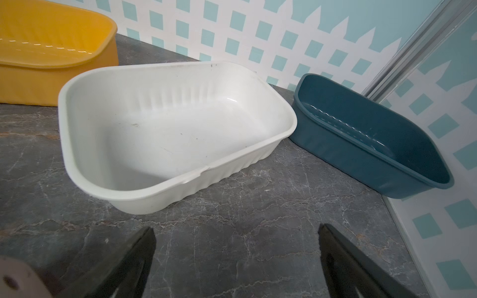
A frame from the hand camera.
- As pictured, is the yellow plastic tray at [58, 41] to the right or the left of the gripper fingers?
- Left
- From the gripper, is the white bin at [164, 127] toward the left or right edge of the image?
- Left
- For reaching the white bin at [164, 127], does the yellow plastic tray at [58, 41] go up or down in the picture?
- Down
